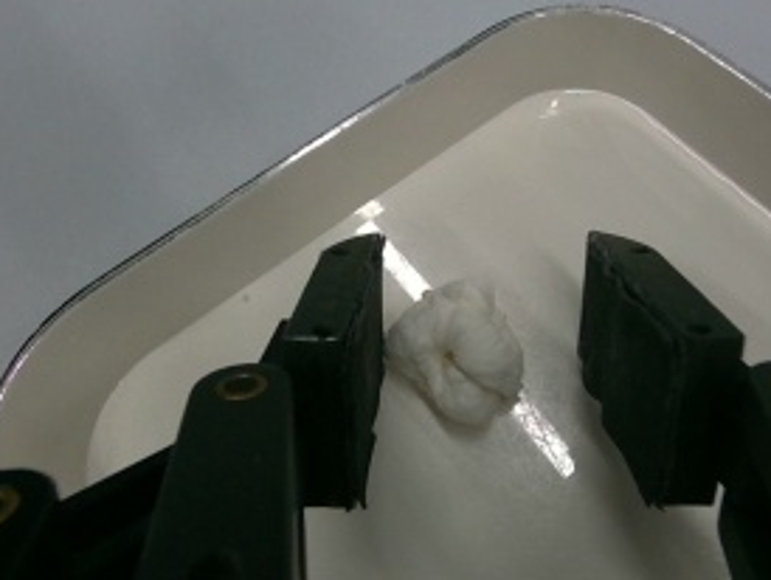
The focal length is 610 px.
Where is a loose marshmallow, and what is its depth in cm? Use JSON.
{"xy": [457, 350], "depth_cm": 9.8}
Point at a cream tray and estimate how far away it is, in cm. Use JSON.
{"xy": [260, 223], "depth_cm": 11.8}
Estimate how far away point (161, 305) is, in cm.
11.5
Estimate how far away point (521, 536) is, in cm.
9.7
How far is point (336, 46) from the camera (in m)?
0.15
